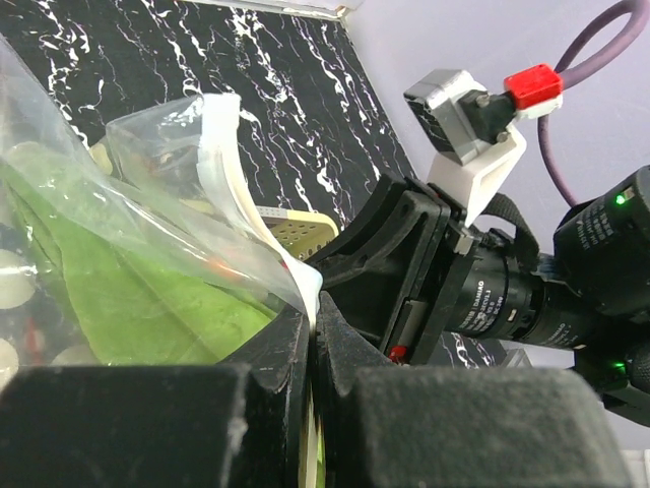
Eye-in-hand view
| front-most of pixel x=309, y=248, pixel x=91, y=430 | Pixel x=91, y=430 |
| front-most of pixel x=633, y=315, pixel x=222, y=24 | Pixel x=633, y=315 |
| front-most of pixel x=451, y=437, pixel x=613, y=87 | Pixel x=451, y=437 |
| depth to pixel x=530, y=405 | 31 millimetres |
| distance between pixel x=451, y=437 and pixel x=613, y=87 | 722 millimetres |
